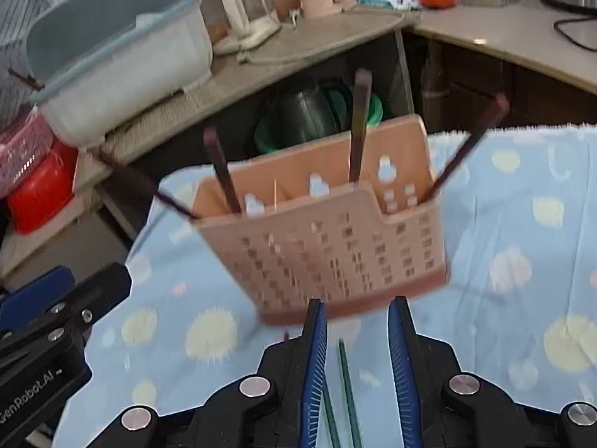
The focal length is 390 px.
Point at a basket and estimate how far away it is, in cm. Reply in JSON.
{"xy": [347, 245], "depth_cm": 29.6}
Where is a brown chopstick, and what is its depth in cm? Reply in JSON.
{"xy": [232, 203], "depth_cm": 25.0}
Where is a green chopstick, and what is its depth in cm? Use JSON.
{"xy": [344, 365], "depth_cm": 31.8}
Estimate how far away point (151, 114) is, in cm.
70.8
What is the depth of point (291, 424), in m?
0.071
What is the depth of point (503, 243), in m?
0.364
